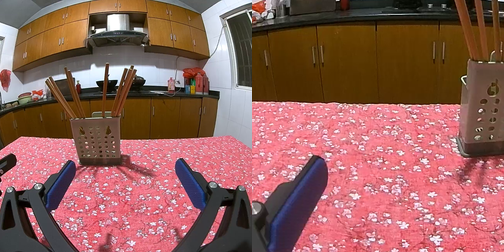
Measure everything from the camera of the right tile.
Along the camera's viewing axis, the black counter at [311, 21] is 132.9 cm out.
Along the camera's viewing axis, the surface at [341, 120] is 44.2 cm out.
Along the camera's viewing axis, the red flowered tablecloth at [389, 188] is 28.6 cm out.
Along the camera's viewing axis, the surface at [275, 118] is 45.8 cm out.
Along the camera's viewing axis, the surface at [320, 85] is 152.6 cm out.
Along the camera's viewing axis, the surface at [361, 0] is 171.9 cm out.
